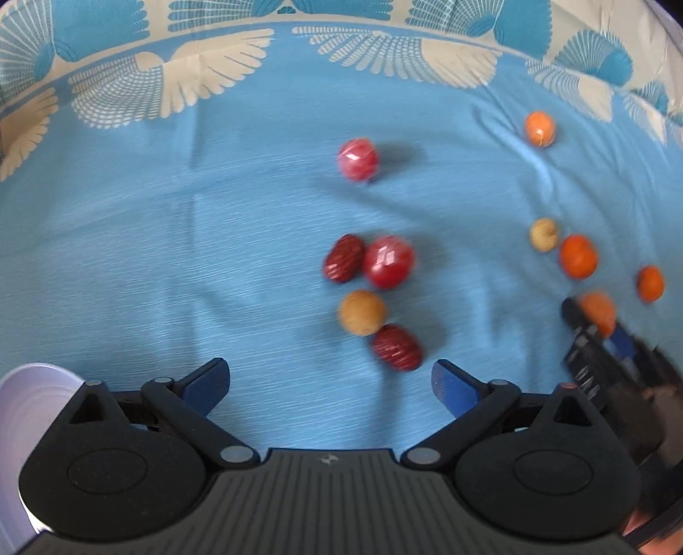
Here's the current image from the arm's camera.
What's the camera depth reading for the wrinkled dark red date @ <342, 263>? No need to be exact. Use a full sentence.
The wrinkled dark red date @ <342, 263> lies at roughly 0.19 meters from the camera.
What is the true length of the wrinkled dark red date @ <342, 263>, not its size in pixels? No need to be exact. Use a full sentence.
Tip to tip, the wrinkled dark red date @ <342, 263> measures about 0.03 meters.
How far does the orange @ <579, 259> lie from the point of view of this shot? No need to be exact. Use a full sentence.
The camera sees the orange @ <579, 259> at a depth of 0.20 meters.
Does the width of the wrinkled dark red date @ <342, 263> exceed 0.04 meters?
no
